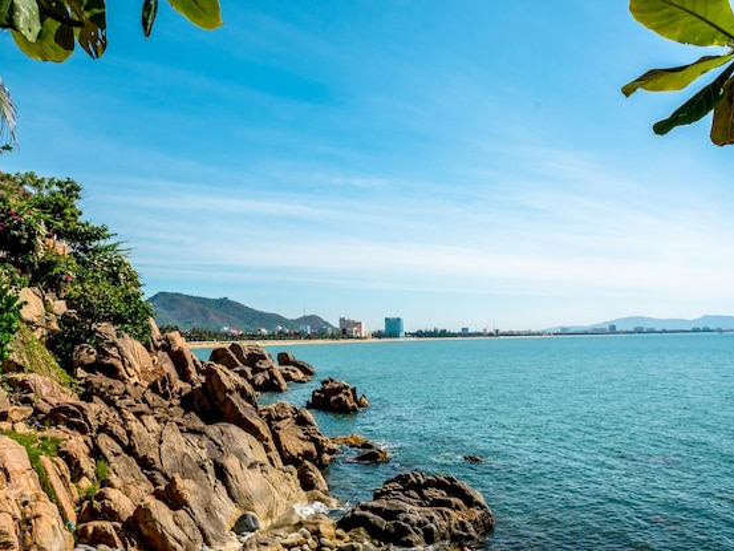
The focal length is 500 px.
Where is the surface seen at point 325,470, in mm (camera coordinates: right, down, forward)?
(-2524, 12073, 30965)

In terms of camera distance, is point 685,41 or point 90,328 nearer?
point 685,41

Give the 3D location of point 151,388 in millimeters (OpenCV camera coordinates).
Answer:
(-13470, 7078, 31774)

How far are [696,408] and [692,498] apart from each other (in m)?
33.2

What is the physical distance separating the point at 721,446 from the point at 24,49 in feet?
150

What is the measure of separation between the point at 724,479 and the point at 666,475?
2.99 meters

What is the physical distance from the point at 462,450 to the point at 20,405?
88.2 ft

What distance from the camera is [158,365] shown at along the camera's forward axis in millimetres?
36659

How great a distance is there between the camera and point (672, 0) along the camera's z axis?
1.99 metres

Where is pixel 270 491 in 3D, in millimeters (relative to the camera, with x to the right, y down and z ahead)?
(-4243, 9510, 22080)

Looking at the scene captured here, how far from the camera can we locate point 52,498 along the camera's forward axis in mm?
14652

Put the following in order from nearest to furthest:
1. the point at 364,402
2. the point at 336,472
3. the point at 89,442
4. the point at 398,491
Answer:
the point at 89,442 < the point at 398,491 < the point at 336,472 < the point at 364,402

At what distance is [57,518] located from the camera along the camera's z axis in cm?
1373

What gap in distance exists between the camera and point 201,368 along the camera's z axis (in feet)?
148

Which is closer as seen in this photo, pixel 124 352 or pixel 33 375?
pixel 33 375

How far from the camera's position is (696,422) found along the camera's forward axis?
44.7 m

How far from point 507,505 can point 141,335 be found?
27548 millimetres

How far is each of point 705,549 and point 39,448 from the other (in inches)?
973

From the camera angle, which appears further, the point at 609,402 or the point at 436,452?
the point at 609,402

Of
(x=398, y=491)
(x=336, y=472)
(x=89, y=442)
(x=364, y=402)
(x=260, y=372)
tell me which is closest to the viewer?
(x=89, y=442)

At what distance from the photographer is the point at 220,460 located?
2179 cm

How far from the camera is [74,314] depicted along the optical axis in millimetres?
31730

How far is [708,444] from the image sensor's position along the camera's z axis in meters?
36.6
